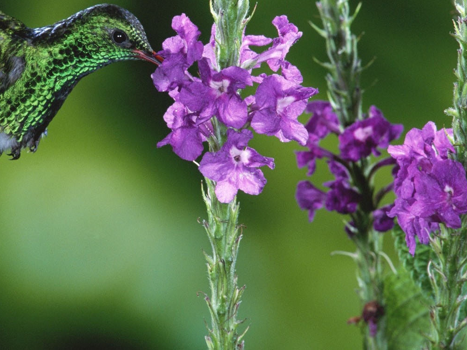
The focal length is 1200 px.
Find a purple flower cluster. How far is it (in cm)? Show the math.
Pixel: (231, 102)
Edges: (213, 30), (249, 193)
Size in the image = sqrt((249 - 213)^2 + (193 - 30)^2) = 167 px
Actual size ≈ 3.8 cm
Distance = focal length * actual size / size in the image = 1200 * 3.8 / 167 = 27.3 cm
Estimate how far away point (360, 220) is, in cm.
34.1
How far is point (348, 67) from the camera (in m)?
0.339
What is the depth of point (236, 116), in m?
0.267
